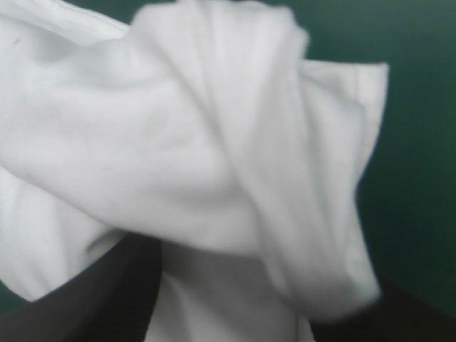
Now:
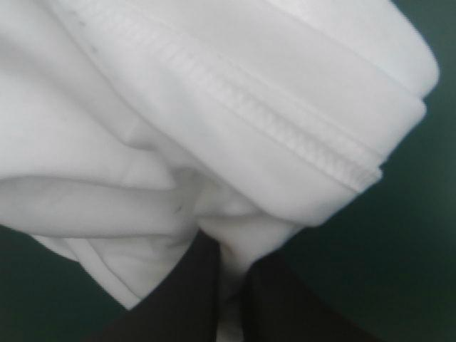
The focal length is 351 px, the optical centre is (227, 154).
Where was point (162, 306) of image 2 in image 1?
on the gripper
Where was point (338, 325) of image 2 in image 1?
on the gripper
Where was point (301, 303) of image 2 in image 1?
on the gripper
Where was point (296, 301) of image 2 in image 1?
on the gripper
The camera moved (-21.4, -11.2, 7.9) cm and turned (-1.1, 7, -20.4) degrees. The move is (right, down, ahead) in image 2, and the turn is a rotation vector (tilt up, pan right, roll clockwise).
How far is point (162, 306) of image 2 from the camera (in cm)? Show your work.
Match in image 1: it moves with the camera, so can't triangulate
Depth ≈ 7.1 cm
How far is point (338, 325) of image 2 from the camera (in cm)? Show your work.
Match in image 1: it moves with the camera, so can't triangulate
Depth ≈ 6.5 cm
